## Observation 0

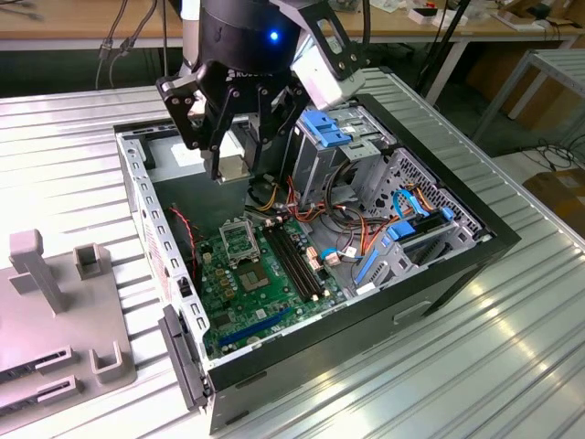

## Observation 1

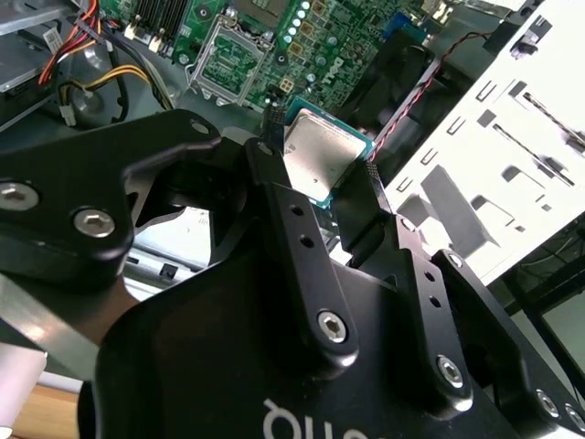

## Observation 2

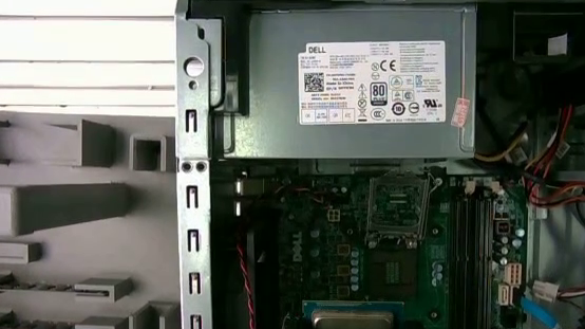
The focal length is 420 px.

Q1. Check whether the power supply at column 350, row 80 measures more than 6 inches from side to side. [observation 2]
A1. no

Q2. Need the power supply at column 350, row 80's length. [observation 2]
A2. 4.7 inches

